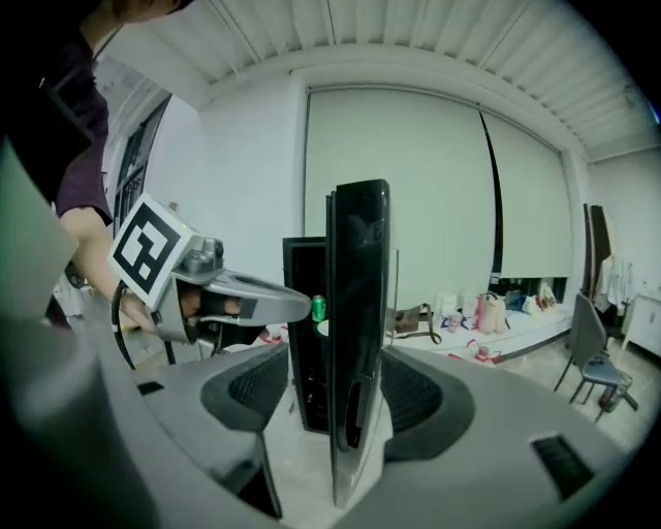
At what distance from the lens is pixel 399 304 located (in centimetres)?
118.3

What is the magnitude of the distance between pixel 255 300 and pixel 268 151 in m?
1.355

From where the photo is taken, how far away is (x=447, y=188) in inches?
42.10

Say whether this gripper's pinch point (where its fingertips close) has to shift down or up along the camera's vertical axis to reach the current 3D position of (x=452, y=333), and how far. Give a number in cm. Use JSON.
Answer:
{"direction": "down", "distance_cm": 49.4}

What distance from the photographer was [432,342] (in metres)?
0.950

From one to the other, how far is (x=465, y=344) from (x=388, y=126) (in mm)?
1863

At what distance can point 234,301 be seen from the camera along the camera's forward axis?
0.124 m

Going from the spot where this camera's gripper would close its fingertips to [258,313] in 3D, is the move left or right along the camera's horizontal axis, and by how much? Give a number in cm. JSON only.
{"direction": "left", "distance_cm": 6.1}

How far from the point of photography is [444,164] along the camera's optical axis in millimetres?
1040

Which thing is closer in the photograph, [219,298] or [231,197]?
[219,298]

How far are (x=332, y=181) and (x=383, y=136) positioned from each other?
610 mm

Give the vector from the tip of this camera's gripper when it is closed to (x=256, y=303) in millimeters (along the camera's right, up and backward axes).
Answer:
(-62, 19, -24)

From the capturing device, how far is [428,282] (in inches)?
45.58

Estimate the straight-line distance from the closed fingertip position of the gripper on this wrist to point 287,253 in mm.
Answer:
483

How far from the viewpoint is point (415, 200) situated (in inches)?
43.78

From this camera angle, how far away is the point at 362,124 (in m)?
1.056

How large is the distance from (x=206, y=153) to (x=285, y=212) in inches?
45.69

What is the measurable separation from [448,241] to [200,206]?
7.275 ft

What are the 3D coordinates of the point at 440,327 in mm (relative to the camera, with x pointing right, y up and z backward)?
(904, -518, -1108)

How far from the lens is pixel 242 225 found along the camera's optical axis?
111.0cm

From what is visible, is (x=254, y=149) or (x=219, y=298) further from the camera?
(x=254, y=149)

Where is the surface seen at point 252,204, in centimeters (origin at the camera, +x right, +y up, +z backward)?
(-62.0, 47.4, -107.9)

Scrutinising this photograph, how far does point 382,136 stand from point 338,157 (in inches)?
17.07

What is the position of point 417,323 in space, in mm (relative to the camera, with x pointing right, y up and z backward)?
(675, -466, -1110)

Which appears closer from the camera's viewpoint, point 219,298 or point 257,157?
point 219,298
